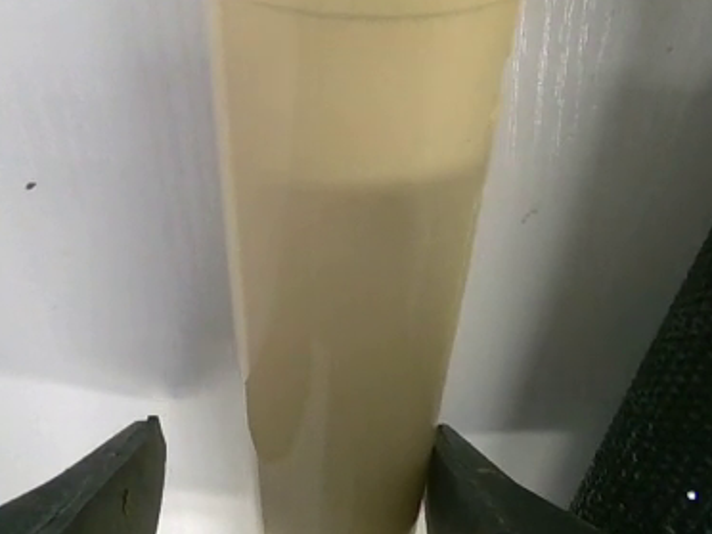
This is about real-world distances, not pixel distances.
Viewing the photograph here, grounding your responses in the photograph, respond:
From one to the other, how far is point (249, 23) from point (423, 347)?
0.169 feet

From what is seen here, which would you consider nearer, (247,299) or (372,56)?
(372,56)

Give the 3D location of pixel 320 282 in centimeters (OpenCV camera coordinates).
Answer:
(-0.5, 0.2, 9.7)

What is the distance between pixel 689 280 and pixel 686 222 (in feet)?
0.06

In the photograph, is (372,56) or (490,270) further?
(490,270)

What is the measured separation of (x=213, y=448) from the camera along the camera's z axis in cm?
16.5

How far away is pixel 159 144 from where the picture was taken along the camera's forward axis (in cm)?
12.6

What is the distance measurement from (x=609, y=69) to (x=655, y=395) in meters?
0.05

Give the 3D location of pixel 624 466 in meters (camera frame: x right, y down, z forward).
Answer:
(0.042, 0.031, 0.115)

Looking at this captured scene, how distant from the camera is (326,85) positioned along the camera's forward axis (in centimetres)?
8.1

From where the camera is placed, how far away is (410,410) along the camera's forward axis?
4.57 inches

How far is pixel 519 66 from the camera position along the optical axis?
0.364 feet

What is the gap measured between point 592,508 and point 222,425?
3.09 inches

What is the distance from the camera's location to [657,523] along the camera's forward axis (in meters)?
0.11

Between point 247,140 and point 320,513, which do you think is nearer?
point 247,140

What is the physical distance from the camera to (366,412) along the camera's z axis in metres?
0.11

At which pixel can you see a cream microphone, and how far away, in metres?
(358,263), 0.095 metres

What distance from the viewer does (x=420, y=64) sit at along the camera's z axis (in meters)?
0.08
